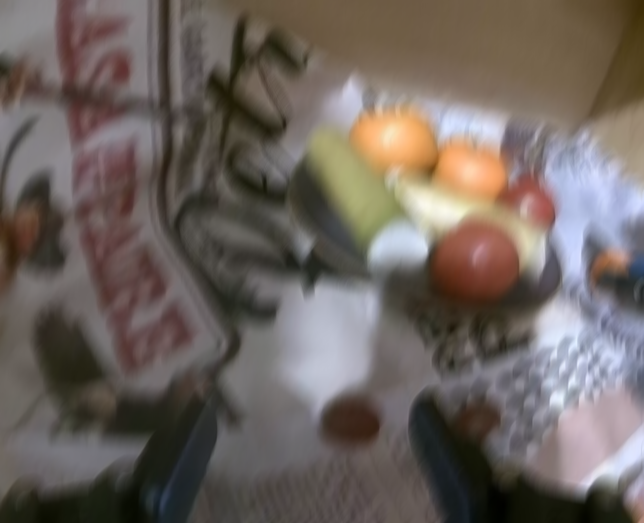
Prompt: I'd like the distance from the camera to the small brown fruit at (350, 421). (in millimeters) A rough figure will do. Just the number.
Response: 147

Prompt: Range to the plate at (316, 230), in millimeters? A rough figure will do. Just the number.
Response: 200

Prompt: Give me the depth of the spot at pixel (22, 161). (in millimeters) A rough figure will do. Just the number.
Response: 149

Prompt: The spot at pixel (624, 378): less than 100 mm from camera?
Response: No

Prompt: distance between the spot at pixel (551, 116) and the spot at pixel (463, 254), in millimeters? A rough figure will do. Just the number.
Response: 375

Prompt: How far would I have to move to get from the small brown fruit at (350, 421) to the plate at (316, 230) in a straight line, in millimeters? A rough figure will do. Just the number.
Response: 101

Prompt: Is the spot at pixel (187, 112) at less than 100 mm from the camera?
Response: No

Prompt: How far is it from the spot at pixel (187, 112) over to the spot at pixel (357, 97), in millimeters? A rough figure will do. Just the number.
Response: 163

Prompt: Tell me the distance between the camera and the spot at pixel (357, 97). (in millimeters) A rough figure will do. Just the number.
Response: 296

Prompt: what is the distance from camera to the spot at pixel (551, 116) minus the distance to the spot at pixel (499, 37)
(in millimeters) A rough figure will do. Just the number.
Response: 87

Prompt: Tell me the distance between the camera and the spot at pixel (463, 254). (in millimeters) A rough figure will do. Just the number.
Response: 171

